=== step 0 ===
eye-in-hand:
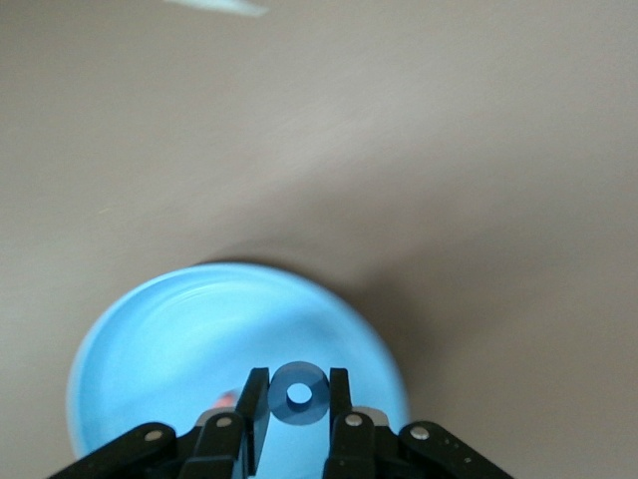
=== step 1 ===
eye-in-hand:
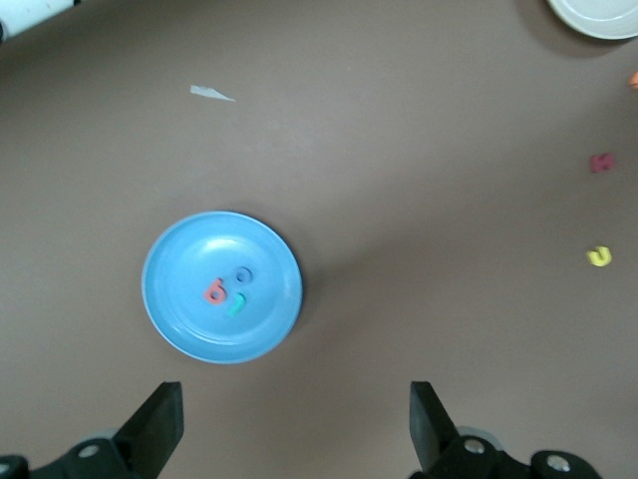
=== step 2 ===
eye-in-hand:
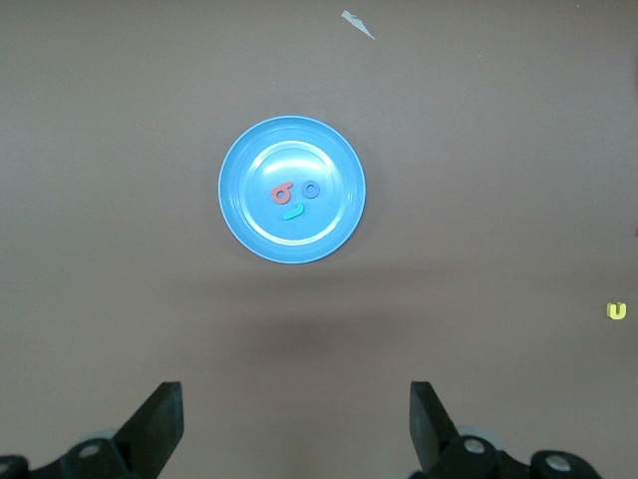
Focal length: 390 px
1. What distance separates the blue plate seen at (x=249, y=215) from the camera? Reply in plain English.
Measured from the camera, the blue plate seen at (x=249, y=215) is 537 millimetres away.
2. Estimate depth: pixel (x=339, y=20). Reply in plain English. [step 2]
The camera sees pixel (x=339, y=20) at a depth of 512 millimetres.
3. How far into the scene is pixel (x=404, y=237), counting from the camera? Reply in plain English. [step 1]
The distance from the camera to pixel (x=404, y=237) is 508 millimetres.
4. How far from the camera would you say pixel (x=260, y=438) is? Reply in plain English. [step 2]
Pixel (x=260, y=438) appears at a camera distance of 590 millimetres.
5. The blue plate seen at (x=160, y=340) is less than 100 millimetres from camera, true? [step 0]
No.
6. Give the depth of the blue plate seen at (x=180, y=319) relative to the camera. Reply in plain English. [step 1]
From the lens, the blue plate seen at (x=180, y=319) is about 501 millimetres away.
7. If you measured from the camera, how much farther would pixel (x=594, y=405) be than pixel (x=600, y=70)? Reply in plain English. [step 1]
The depth gap between pixel (x=600, y=70) and the farther pixel (x=594, y=405) is 79 millimetres.
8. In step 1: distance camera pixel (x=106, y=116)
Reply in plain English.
The distance between the camera and pixel (x=106, y=116) comes out to 465 millimetres.
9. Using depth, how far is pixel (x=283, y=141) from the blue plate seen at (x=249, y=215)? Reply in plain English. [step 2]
The estimated distance from the blue plate seen at (x=249, y=215) to pixel (x=283, y=141) is 111 millimetres.
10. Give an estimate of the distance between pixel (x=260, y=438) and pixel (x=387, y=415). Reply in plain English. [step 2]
The distance of pixel (x=260, y=438) from pixel (x=387, y=415) is about 197 millimetres.
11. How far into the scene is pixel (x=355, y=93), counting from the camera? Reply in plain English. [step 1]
The distance between the lens and pixel (x=355, y=93) is 475 millimetres.
